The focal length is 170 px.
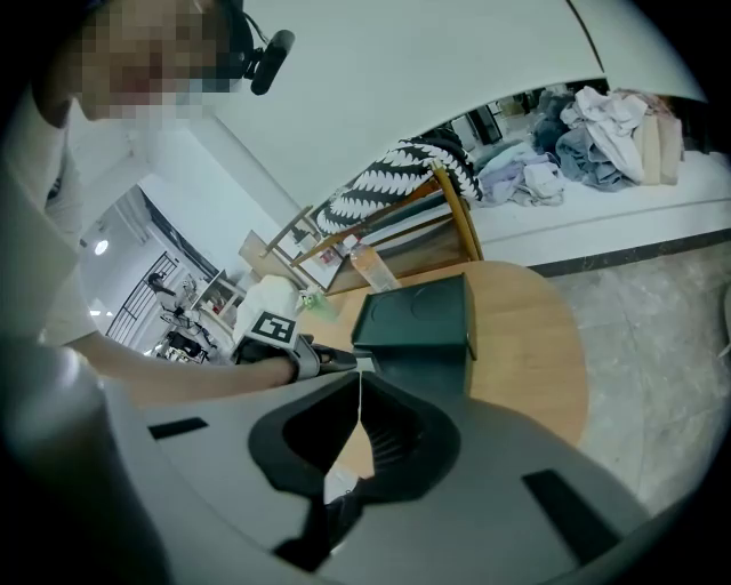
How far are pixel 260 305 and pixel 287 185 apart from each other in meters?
1.163

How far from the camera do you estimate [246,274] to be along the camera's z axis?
1.885 meters

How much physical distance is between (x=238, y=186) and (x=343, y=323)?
3.622 feet

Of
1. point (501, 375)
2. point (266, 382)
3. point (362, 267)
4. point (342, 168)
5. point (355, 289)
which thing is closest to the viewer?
point (266, 382)

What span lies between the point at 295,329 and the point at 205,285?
8.559ft

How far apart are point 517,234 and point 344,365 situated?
76.2cm

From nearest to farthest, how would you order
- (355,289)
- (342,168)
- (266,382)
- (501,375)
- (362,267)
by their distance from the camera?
(266,382)
(501,375)
(362,267)
(355,289)
(342,168)

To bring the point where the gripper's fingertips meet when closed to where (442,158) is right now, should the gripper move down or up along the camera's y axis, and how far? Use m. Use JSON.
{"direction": "up", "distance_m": 0.340}

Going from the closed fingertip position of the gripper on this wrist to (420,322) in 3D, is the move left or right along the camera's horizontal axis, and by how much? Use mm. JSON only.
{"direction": "right", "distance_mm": 115}

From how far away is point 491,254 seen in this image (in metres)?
0.626

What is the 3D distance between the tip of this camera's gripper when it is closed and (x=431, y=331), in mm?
213

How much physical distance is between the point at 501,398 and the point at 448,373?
0.097 m

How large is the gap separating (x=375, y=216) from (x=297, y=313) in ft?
3.877

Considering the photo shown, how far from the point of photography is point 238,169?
2.752 ft

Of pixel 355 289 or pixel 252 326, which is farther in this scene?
pixel 355 289

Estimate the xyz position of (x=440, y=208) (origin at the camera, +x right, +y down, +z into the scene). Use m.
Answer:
(0.386, -0.401, 0.767)

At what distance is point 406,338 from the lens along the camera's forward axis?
0.992ft

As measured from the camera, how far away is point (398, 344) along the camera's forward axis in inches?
11.94

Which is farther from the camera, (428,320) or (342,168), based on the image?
(342,168)

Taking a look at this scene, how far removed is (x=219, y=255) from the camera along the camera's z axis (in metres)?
1.956

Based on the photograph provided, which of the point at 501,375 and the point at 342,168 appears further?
the point at 342,168

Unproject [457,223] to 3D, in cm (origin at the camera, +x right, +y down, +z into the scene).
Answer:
(22.7, -15.8, 36.8)

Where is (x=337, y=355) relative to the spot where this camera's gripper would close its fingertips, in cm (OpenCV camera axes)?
(-3.2, 5.3, 15.7)

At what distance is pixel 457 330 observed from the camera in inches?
9.74

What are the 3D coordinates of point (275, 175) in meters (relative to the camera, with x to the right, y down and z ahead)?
(-0.570, -0.756, 0.954)

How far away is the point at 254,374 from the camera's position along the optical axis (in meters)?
0.165

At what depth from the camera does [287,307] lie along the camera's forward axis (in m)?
1.416
